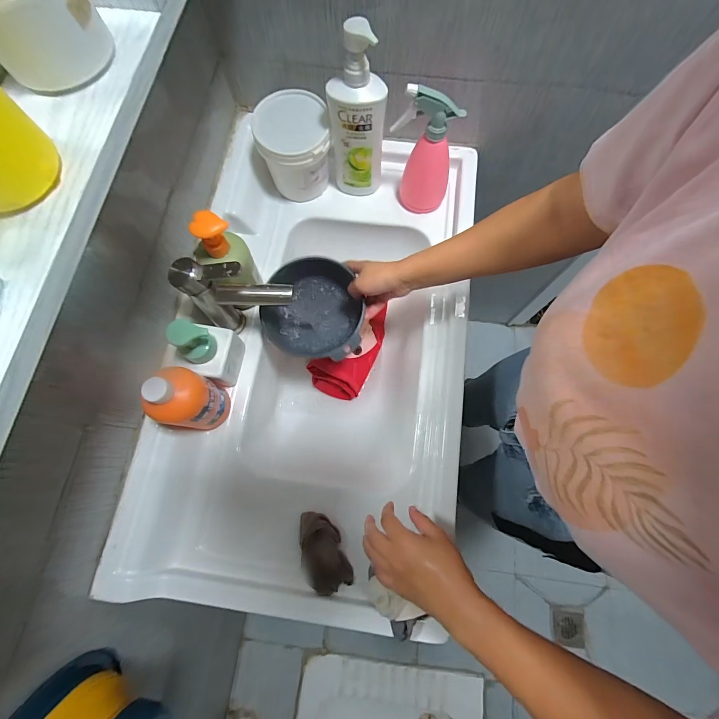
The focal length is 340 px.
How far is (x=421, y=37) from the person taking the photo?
0.506m

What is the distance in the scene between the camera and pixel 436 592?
0.335 meters

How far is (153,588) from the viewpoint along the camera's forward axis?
1.496 ft

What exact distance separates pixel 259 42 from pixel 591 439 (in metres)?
0.706

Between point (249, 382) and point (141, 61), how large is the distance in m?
0.409

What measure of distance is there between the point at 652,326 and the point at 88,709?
0.673 m

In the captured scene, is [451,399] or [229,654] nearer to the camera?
[451,399]

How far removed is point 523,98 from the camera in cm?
56.5

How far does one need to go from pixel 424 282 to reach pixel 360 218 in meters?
0.306

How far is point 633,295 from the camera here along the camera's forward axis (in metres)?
0.198

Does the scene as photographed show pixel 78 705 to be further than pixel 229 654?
No

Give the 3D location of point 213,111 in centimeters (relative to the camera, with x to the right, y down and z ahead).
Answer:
(-25.6, -43.5, 60.2)

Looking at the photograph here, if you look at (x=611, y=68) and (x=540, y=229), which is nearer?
(x=540, y=229)

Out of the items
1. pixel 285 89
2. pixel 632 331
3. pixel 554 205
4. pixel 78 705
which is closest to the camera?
pixel 632 331

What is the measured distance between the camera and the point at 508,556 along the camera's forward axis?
116.1 centimetres

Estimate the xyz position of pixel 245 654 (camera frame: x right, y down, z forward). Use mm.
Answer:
(-373, 963, 1118)

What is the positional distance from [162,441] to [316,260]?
353 mm

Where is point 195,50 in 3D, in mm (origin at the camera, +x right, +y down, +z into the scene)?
(-251, -472, 523)

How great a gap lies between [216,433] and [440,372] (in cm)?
37.7

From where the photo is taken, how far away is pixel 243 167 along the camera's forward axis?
24.21 inches

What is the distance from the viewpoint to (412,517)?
0.414 m

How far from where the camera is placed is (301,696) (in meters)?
1.132

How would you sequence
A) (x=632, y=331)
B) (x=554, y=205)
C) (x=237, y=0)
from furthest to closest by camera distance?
(x=237, y=0), (x=554, y=205), (x=632, y=331)
